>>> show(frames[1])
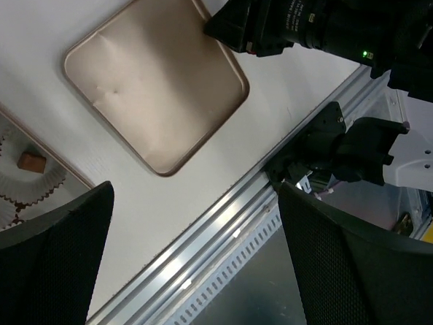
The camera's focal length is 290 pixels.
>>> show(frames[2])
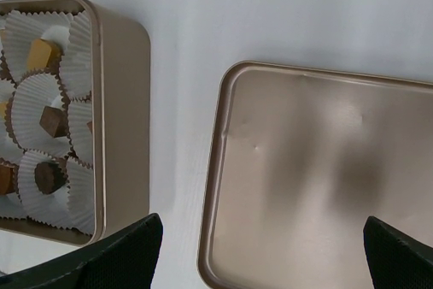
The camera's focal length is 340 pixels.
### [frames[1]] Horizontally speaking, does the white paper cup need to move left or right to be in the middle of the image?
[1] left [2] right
2

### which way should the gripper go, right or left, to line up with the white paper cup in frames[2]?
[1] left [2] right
1

